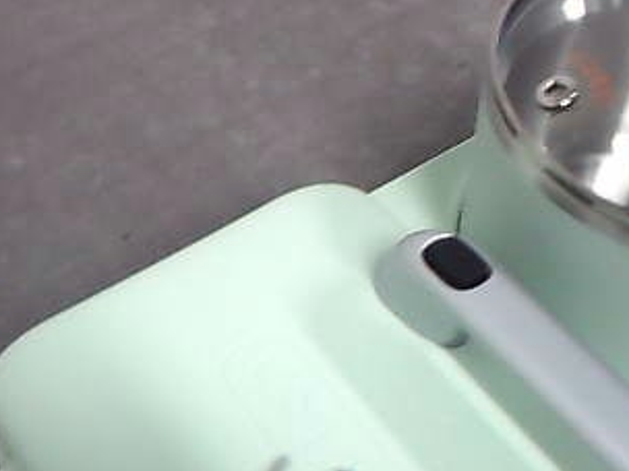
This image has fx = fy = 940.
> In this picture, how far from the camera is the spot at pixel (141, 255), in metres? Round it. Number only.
0.46
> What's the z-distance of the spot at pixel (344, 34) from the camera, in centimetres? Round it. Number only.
57
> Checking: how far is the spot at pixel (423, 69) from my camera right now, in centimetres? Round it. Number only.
55
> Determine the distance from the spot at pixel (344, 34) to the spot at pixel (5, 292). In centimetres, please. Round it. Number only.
25
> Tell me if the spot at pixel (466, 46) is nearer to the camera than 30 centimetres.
no
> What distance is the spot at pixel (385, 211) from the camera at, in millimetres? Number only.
371
